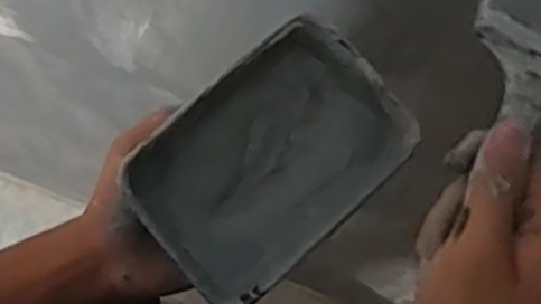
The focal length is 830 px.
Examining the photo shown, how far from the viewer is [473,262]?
0.37 metres

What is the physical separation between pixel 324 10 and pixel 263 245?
0.18 meters

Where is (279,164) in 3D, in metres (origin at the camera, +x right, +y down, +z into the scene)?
(0.006, 0.008, 0.545)

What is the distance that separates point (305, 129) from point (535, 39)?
0.634 ft

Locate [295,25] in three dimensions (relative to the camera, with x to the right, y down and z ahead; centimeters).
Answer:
(1.6, -8.2, 53.6)

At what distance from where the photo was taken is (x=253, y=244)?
0.53 metres

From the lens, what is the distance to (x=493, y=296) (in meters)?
0.37

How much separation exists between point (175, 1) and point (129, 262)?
10.87 inches

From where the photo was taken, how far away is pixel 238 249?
20.76 inches

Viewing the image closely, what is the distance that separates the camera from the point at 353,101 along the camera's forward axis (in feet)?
1.80

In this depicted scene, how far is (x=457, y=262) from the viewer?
37.1cm

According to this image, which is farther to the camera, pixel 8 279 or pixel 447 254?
pixel 8 279

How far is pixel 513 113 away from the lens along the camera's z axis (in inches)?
15.25

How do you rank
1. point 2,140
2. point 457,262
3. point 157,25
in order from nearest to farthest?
point 457,262
point 157,25
point 2,140

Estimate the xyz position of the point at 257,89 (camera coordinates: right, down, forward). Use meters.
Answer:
(-0.009, -0.041, 0.547)

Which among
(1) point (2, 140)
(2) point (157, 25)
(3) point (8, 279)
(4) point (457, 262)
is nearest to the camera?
(4) point (457, 262)

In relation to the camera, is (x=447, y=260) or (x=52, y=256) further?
(x=52, y=256)

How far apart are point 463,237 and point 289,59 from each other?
0.711ft

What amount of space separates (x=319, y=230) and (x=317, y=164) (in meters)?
0.05

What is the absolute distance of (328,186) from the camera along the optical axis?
1.782 ft

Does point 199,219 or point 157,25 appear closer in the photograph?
point 199,219

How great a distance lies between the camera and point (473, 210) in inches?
14.63
